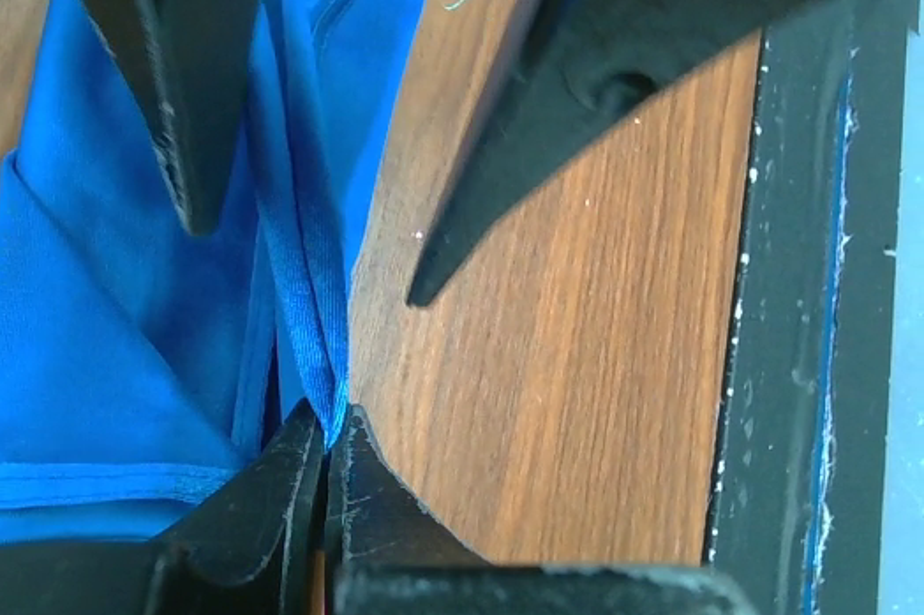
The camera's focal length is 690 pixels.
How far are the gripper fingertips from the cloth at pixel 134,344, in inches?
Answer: 2.1 inches.
